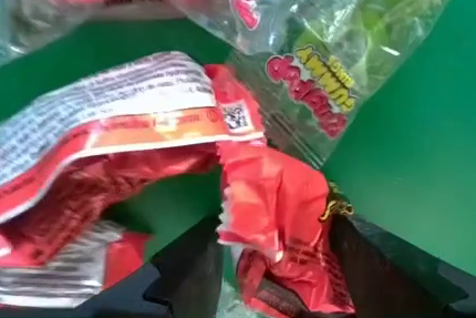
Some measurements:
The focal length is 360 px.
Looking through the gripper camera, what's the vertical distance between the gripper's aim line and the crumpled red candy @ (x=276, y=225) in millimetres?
13 millimetres up
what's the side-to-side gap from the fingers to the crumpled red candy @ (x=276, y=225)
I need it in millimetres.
6 millimetres left
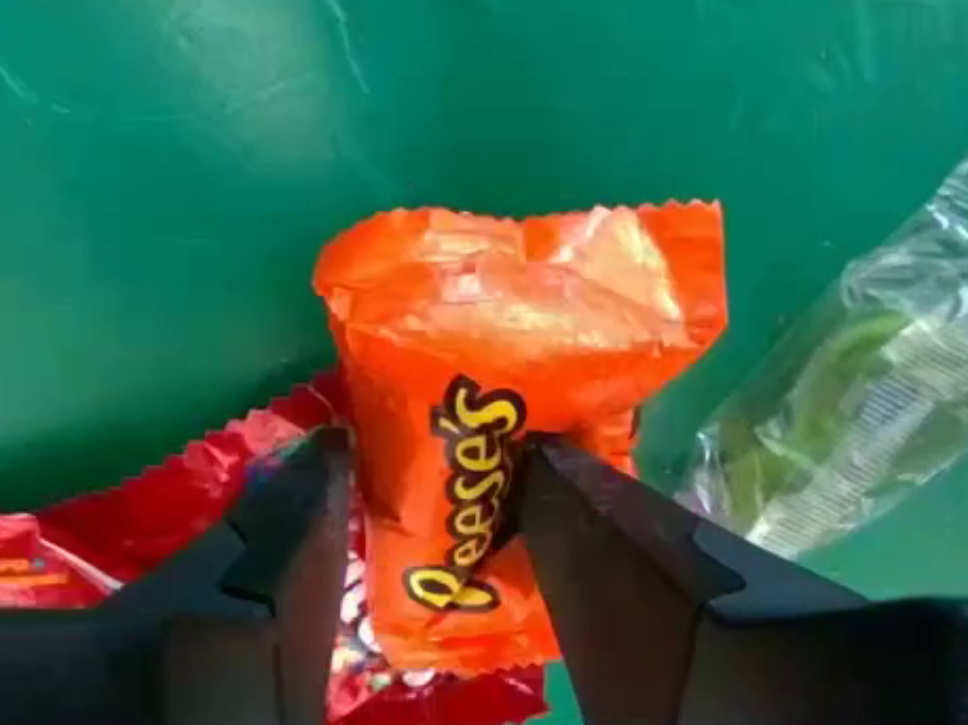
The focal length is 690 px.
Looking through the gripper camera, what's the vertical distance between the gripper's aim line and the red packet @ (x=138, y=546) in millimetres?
14 millimetres down
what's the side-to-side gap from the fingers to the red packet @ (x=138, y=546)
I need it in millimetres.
52 millimetres left
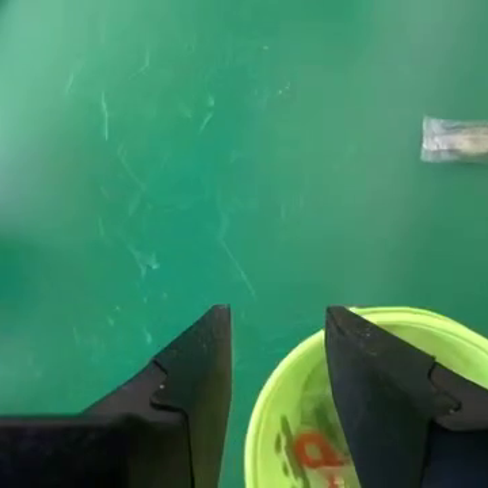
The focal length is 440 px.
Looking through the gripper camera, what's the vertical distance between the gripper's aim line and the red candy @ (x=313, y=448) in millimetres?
165 millimetres down
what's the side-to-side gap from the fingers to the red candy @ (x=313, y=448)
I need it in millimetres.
38 millimetres right
